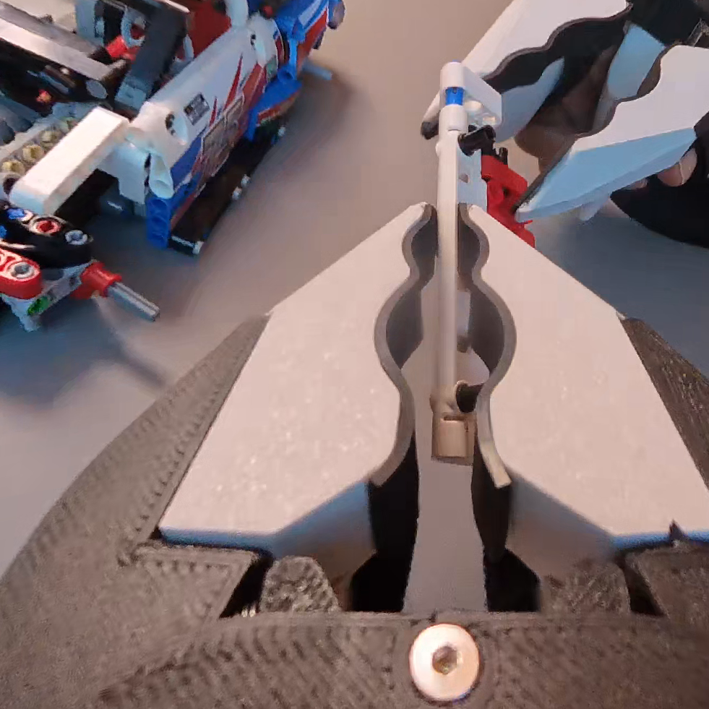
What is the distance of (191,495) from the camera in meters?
0.07

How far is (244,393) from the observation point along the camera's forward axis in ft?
0.28

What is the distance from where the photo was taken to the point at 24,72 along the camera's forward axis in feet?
0.61

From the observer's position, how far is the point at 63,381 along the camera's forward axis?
178mm

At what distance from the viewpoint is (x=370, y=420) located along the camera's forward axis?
0.08m

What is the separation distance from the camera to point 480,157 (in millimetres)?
151

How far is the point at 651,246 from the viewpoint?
299 mm

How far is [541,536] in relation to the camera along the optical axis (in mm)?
71

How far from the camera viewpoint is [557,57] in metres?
0.18
